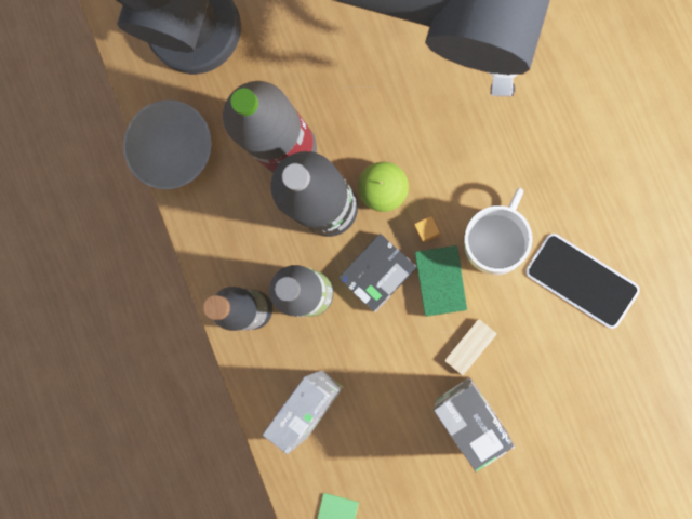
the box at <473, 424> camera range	1.22 m
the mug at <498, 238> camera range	1.40 m
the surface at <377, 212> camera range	1.42 m
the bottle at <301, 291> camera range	1.25 m
